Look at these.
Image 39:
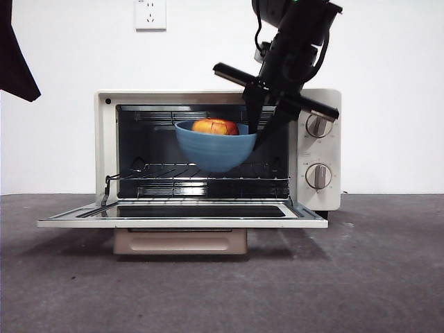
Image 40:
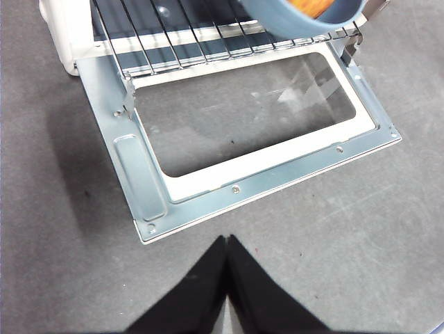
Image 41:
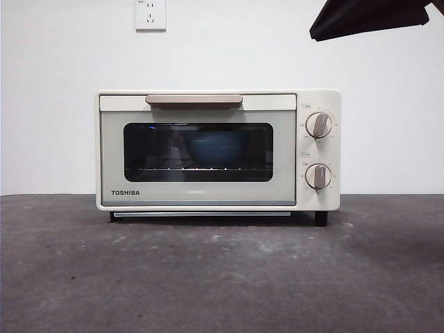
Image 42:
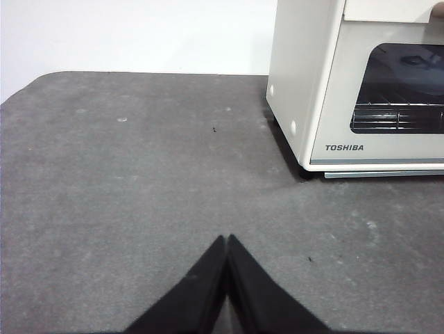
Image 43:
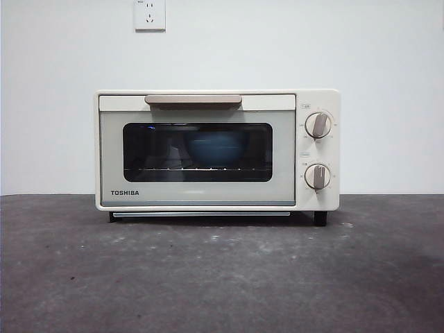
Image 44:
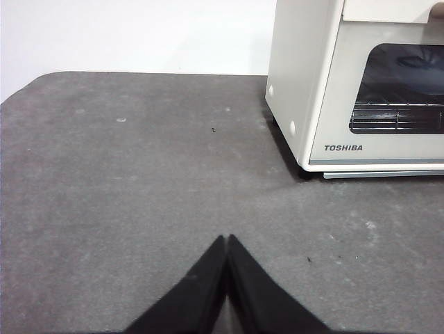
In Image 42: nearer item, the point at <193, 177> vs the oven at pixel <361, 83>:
The oven at pixel <361, 83>
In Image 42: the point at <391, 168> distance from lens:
35 centimeters
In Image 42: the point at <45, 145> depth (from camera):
42 centimeters
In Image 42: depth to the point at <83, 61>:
68 centimeters
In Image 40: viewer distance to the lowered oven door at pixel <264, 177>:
28 centimeters
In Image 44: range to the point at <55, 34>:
64 centimeters
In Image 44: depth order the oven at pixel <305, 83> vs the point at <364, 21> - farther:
The oven at pixel <305, 83>
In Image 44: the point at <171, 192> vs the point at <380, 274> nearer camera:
The point at <380, 274>
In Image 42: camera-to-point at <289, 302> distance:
7 centimeters
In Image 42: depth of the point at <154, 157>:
41 centimeters
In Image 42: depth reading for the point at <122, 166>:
38 centimeters
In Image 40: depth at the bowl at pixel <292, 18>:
23 centimeters
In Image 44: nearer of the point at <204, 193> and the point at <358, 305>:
The point at <358, 305>
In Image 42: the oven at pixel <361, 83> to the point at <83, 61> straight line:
60 centimeters
